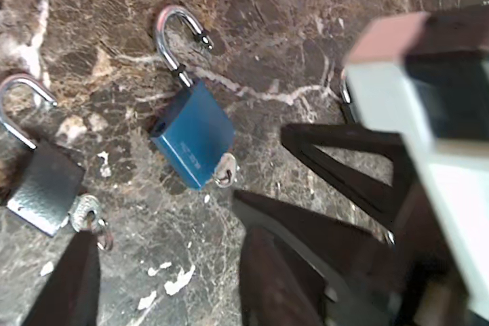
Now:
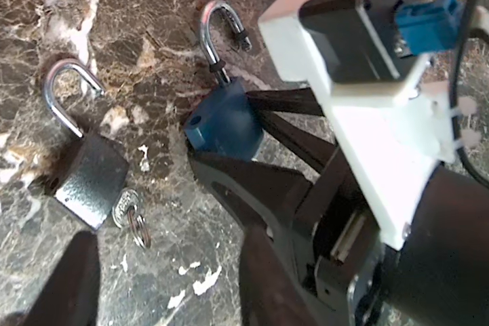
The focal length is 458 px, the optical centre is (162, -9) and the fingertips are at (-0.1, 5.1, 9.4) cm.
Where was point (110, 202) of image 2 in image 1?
[65, 209]
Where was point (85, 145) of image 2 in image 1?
[37, 155]
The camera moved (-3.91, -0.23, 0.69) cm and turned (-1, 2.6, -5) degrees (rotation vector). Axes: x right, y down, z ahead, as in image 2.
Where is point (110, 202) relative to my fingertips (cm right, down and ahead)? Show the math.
Same point in image 1: (65, 209)
Lens distortion: small
Without the rotation = (65, 209) rotated by (1, -2.6, 5) degrees = (26, 192)
Parallax in x = 26 - 110 = -84 px
Pixels from centre = 26 - 162 = -136 px
Depth = (focal length · move right - pixels from centre · move ahead) / parallax = (458 · (-3.91) - (-136) · 0.69) / (-84) = (-1790.78 - (-93.84)) / (-84) = -1696.94 / (-84) = 20.2 cm
Right of the camera ≈ -2.3 cm
Down from the camera ≈ 8.8 cm
From the fingertips = (right, down, depth) - fingertips = (-2.3, 8.8, 20.2) - (-0.1, 5.1, 9.4) = (-2.2, 3.7, 10.8) cm
Is that point where the fingertips would close? no
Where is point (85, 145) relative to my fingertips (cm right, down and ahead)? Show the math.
Same point in image 1: (37, 155)
Lens distortion: small
Without the rotation = (37, 155) rotated by (1, -2.6, 5) degrees = (2, 136)
Parallax in x = 2 - 85 = -83 px
Pixels from centre = 2 - 162 = -160 px
Depth = (focal length · move right - pixels from centre · move ahead) / parallax = (458 · (-3.91) - (-160) · 0.69) / (-83) = (-1790.78 - (-110.4)) / (-83) = -1680.38 / (-83) = 20.2 cm
Right of the camera ≈ -3.4 cm
Down from the camera ≈ 6.4 cm
From the fingertips = (right, down, depth) - fingertips = (-3.4, 6.4, 20.2) - (-0.1, 5.1, 9.4) = (-3.3, 1.3, 10.8) cm
Is that point where the fingertips would close? no
